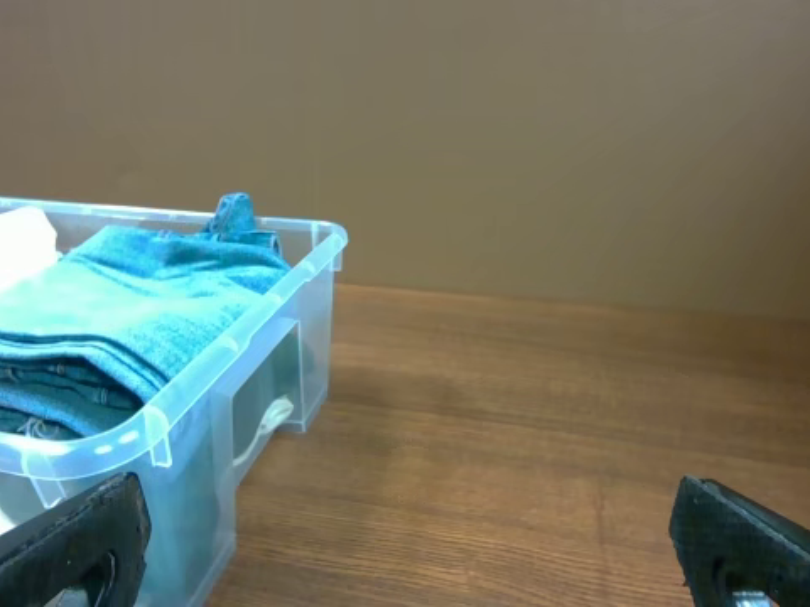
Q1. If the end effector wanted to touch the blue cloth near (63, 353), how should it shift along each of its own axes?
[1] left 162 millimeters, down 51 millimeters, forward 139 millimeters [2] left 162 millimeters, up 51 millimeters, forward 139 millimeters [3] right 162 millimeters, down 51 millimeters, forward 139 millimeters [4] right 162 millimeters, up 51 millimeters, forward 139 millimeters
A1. [1] left 162 millimeters, down 51 millimeters, forward 139 millimeters

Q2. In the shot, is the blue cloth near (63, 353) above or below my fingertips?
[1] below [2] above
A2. [2] above

